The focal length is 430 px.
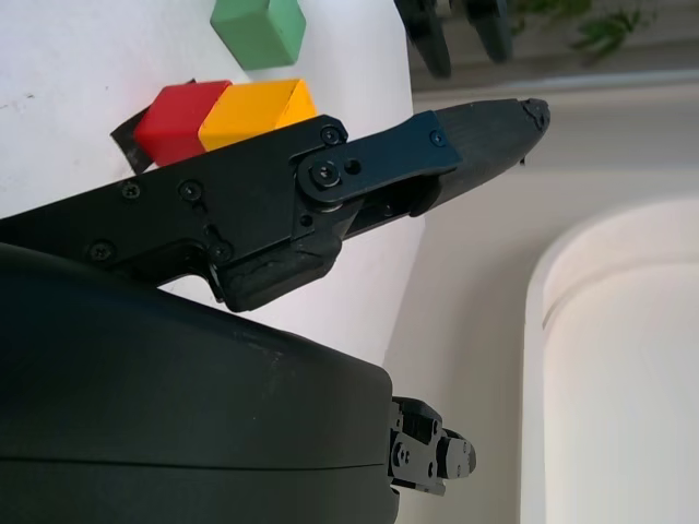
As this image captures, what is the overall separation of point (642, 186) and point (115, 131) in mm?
1470

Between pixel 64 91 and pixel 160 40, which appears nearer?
pixel 64 91

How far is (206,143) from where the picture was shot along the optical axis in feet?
0.794

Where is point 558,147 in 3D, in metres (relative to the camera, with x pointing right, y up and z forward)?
(0.701, 0.405, 1.495)

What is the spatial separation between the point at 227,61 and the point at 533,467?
67.8 cm

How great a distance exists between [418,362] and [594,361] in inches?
15.08

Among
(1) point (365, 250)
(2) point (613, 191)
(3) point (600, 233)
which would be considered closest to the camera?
(1) point (365, 250)

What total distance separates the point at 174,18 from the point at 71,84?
94 millimetres

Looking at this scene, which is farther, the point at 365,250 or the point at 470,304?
the point at 470,304

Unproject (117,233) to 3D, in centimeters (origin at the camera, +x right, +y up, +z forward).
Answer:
(-4.0, 0.5, 7.1)

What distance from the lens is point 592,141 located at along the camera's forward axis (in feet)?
4.848

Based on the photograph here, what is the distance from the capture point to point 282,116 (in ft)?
0.757

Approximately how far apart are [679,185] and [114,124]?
151.5 centimetres

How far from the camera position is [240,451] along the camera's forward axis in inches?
2.55

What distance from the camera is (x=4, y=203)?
0.196 m

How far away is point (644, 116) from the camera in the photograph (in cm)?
149.2

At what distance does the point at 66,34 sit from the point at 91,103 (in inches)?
1.29

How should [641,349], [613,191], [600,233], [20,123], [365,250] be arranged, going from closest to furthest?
[20,123]
[365,250]
[641,349]
[600,233]
[613,191]

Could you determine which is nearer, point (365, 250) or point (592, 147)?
point (365, 250)

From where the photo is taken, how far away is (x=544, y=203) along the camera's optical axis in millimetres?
1335

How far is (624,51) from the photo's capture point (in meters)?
1.528

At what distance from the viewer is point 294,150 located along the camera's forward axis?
0.087m

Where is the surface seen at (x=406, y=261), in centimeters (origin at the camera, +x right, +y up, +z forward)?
(10.5, 0.4, 94.0)
